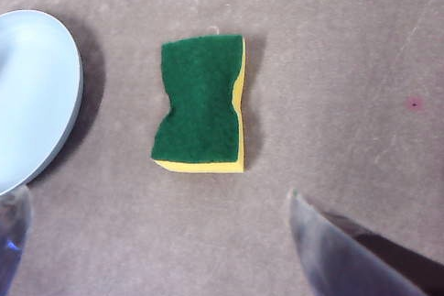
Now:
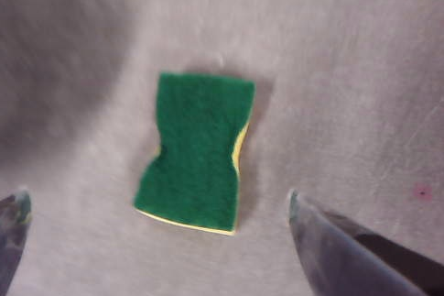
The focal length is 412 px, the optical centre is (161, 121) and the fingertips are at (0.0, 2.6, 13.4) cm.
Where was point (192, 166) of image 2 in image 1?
[196, 114]
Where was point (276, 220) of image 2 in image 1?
[281, 154]
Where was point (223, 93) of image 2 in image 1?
[216, 48]
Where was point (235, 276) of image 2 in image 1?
[251, 209]
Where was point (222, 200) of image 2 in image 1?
[223, 135]
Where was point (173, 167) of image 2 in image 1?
[180, 118]
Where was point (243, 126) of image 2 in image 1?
[238, 75]
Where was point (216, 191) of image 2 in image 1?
[218, 129]
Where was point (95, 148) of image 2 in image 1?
[119, 124]
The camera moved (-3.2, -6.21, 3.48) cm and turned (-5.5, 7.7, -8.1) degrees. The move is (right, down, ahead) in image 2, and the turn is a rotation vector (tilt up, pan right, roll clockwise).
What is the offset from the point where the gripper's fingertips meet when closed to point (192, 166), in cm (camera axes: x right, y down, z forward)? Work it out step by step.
Match in image 1: (196, 114)
Lens distortion: small
Without the rotation = (196, 114) rotated by (5.5, -7.7, 8.1) degrees = (144, 76)
Parallax in y = 76 - 166 = -90 px
Pixels from centre = 76 - 121 = -45 px
Depth = (focal length * move down - pixels from centre * move ahead) / parallax = (412 * (-6.21) - (-45) * 3.48) / (-90) = (-2558.52 - (-156.6)) / (-90) = -2401.92 / (-90) = 26.7 cm
Right of the camera = (x - centre x) * depth / focal length = (192 - 161) * 26.7 / 412 = 2.0 cm
Down from the camera = (y - centre y) * depth / focal length = (166 - 121) * 26.7 / 412 = 2.9 cm
Offset = (right, down, depth) - fingertips = (2.0, 2.9, 26.7) - (0.0, 2.6, 13.4) = (2.0, 0.3, 13.3) cm
Between the fingers? no
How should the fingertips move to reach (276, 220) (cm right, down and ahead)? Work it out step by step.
Match in image 1: (281, 154)
Lens distortion: small
Without the rotation = (281, 154) rotated by (5.5, -7.7, 8.1) degrees = (220, 126)
Parallax in y = 126 - 220 = -94 px
Pixels from centre = 126 - 121 = 5 px
Depth = (focal length * move down - pixels from centre * move ahead) / parallax = (412 * (-6.21) - 5 * 3.48) / (-94) = (-2558.52 - 17.4) / (-94) = -2575.92 / (-94) = 27.4 cm
Right of the camera = (x - centre x) * depth / focal length = (276 - 161) * 27.4 / 412 = 7.6 cm
Down from the camera = (y - centre y) * depth / focal length = (220 - 121) * 27.4 / 412 = 6.6 cm
Offset = (right, down, depth) - fingertips = (7.6, 6.6, 27.4) - (0.0, 2.6, 13.4) = (7.6, 4.0, 14.0) cm
Between the fingers? no
